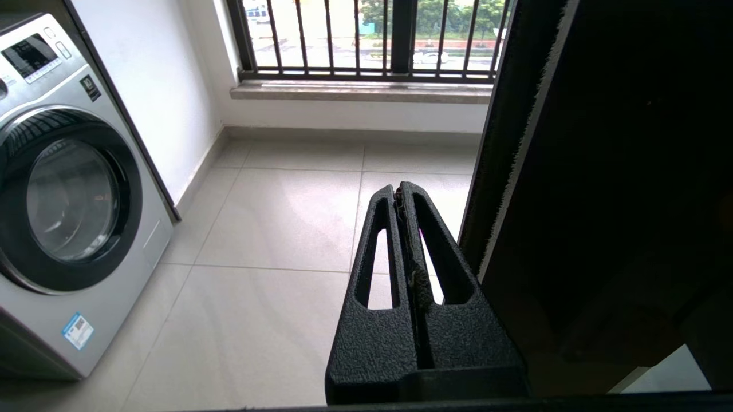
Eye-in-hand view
Query: Is it the case that point (x=65, y=383) is closer to the camera than point (x=195, y=240)? Yes or no?
Result: Yes.
Query: whether point (x=161, y=58) is farther from the viewer than point (x=252, y=26)
Yes or no?
Result: No.
Query: what depth is point (x=247, y=79) at
Use m.
Result: 2.01 meters from the camera.
Query: From where this photo was taken, how far away is point (x=283, y=135)? Use m.
Result: 2.00 meters, roughly.
Query: Please verify whether the lens is less than 3.4 meters from point (x=423, y=134). Yes or no?
Result: Yes.
